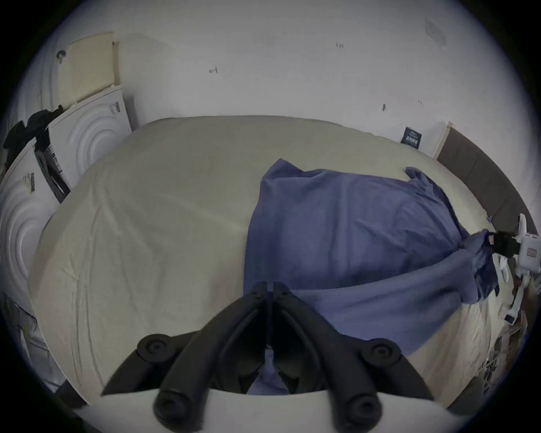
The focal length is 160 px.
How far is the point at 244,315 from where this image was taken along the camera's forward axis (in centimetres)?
7.3

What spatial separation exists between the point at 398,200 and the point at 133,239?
0.534 metres

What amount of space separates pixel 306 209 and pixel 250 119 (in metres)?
0.601

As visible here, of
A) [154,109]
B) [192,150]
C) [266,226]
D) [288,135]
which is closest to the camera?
[266,226]

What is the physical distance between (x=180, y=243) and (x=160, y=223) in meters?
0.064

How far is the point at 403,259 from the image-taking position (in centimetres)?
19.7

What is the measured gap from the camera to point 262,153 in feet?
1.281

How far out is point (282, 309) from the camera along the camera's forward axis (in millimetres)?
78

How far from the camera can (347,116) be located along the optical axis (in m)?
0.736

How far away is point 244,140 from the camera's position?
44.9cm

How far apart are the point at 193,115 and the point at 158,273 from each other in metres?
0.965

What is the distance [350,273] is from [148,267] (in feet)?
0.926

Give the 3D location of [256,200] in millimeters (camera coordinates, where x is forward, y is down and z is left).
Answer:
(270, -28, 24)

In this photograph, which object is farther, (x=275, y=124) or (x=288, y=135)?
(x=275, y=124)

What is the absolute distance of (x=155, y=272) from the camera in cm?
17.6

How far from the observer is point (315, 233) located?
0.228 meters

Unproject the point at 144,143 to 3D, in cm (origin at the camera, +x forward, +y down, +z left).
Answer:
(45.9, -29.1, 49.9)

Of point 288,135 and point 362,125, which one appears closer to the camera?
point 288,135

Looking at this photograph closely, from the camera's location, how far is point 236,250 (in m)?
0.208

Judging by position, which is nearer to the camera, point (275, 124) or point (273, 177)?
point (273, 177)

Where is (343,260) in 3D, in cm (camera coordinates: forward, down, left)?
(20.2, 5.9, -10.0)

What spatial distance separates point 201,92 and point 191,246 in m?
0.924

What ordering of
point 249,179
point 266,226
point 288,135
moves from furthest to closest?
point 288,135 > point 249,179 > point 266,226
